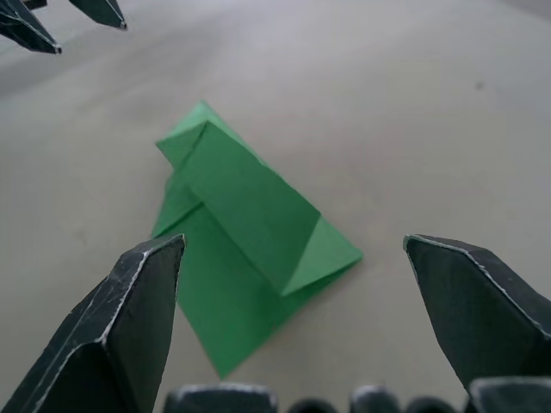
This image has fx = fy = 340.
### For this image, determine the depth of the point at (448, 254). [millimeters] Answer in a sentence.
The camera depth at the point at (448, 254) is 81 millimeters.

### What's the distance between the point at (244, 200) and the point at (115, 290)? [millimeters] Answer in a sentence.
The distance separating the point at (244, 200) and the point at (115, 290) is roughly 105 millimeters.

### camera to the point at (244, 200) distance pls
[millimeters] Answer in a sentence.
Seen from the camera, the point at (244, 200) lies at a depth of 168 millimeters.

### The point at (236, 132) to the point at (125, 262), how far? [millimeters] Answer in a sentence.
In the real scene, the point at (236, 132) and the point at (125, 262) are separated by 144 millimeters, point to point.

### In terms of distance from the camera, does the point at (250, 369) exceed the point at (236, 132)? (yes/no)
No.

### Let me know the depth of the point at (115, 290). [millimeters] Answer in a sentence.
Looking through the camera, the point at (115, 290) is about 65 millimeters away.

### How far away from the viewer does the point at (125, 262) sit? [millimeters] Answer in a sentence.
The distance between the lens and the point at (125, 262) is 73 millimeters.

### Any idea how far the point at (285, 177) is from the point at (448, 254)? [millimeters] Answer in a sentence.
Measured point to point, the point at (285, 177) and the point at (448, 254) are 106 millimeters apart.

